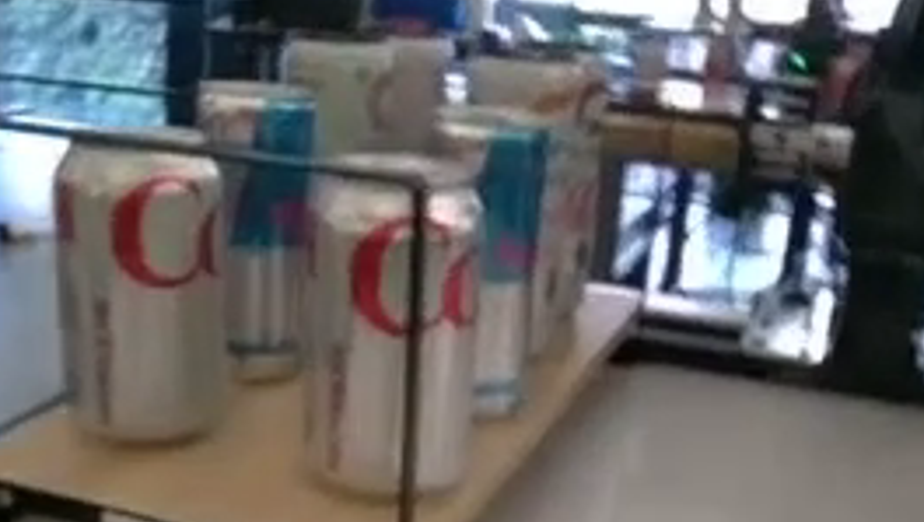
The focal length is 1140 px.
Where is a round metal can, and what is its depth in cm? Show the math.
Location: (495, 138)
Edge pixels: (493, 110), (493, 415)
Apparent size = 415 - 110 = 305 px
Physical size ≈ 13.7 cm
Depth = focal length · physical size / apparent size = 1140 · 13.7 / 305 = 51.2 cm
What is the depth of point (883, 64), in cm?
60.5
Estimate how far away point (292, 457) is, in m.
0.47
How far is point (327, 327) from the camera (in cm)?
42.0
